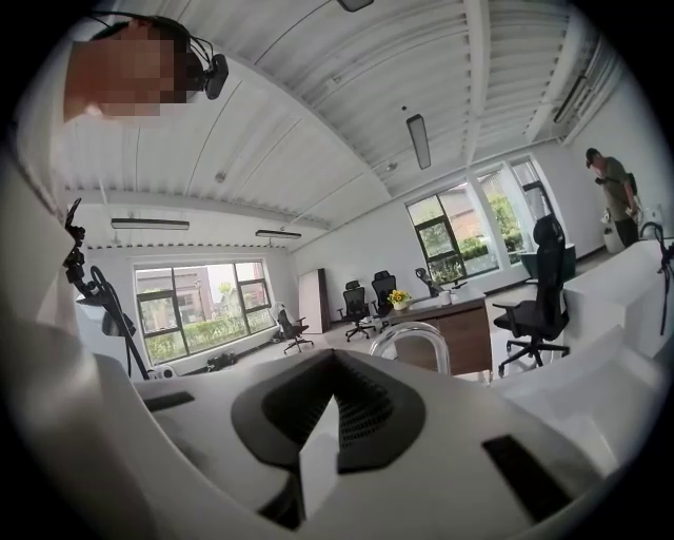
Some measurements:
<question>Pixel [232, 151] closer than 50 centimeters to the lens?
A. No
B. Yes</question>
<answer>A. No</answer>
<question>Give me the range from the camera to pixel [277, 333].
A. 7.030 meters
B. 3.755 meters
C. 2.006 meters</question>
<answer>B. 3.755 meters</answer>
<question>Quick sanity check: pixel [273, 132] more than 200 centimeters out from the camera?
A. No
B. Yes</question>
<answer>A. No</answer>
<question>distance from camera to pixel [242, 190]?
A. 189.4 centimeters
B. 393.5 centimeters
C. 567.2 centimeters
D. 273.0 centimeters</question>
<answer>A. 189.4 centimeters</answer>
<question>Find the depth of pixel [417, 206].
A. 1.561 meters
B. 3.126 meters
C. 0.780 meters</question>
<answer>B. 3.126 meters</answer>
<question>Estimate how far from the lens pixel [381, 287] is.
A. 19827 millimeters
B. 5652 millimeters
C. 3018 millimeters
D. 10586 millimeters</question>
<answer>C. 3018 millimeters</answer>
